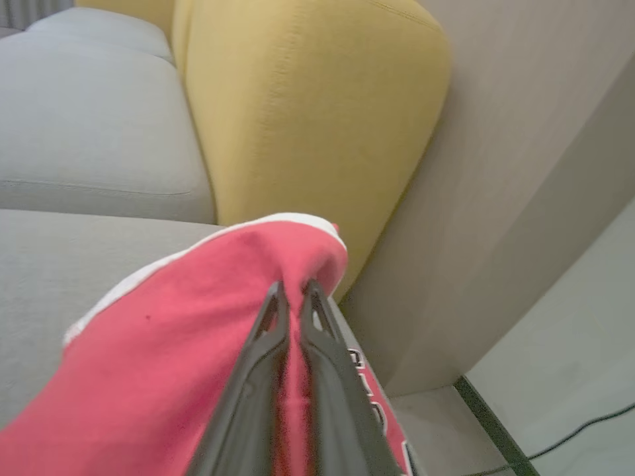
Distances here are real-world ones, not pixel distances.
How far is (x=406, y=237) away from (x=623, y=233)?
1.095 ft

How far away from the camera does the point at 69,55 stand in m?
0.91

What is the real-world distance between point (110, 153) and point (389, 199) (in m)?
0.49

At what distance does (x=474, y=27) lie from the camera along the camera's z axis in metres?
0.49

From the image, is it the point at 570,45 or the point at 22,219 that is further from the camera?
the point at 570,45

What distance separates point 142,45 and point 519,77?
1.51 m

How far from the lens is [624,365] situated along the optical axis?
1.771 feet

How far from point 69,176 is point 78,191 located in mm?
29

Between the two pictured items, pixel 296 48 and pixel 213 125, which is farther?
pixel 213 125

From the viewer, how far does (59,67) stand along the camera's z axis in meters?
0.80

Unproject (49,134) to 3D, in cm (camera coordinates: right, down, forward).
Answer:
(-43.5, -17.0, 50.3)

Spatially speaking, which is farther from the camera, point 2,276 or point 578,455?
point 578,455

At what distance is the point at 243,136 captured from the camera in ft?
1.49

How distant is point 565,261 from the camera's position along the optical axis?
0.60m

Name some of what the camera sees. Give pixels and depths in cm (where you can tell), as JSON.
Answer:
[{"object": "thin cable", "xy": [609, 416]}, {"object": "yellow cushion", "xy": [311, 98], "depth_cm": 44.3}, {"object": "red garment", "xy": [166, 343]}]

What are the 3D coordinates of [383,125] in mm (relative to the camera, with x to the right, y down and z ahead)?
(97, -165, 506)

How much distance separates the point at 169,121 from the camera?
0.76m

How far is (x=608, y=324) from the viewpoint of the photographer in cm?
56.2
